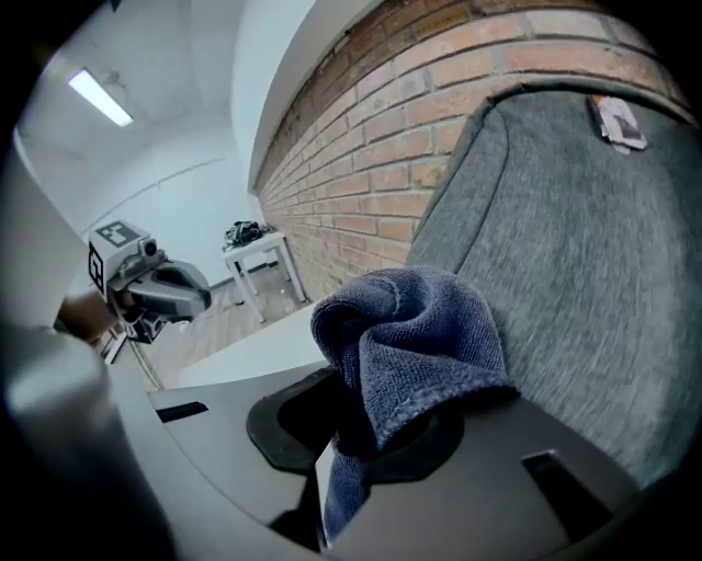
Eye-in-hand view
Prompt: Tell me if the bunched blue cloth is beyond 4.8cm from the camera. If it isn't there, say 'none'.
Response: yes

